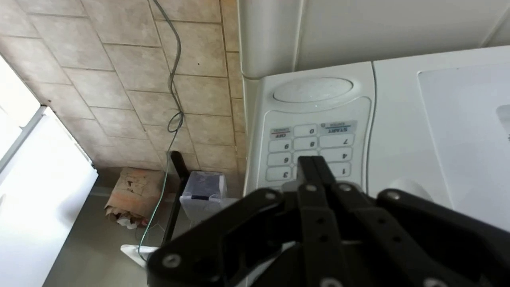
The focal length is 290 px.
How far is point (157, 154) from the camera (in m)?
2.25
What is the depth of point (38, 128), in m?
1.84
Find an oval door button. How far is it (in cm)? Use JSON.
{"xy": [317, 89], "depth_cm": 23.9}
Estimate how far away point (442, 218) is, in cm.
10.5
